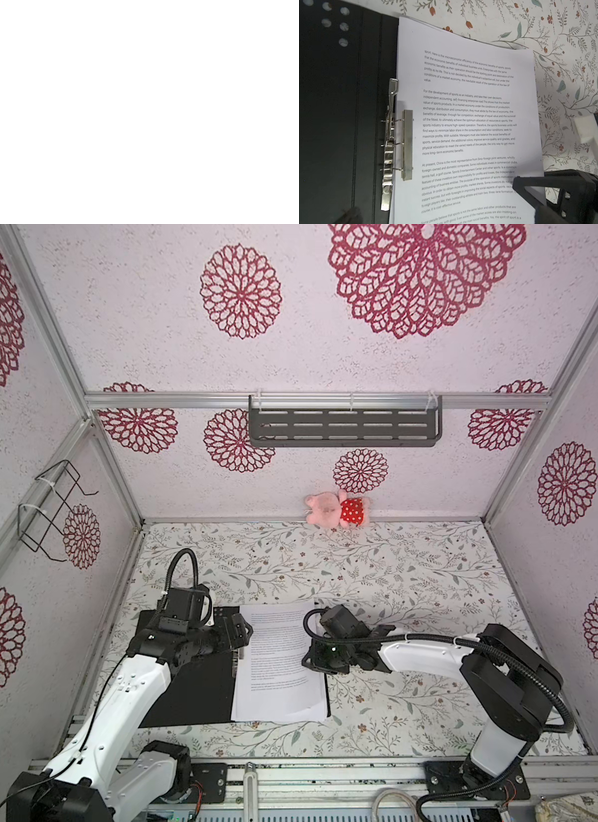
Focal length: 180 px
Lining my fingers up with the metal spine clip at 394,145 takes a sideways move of 0.060 m left.
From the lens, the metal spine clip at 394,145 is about 0.192 m away.
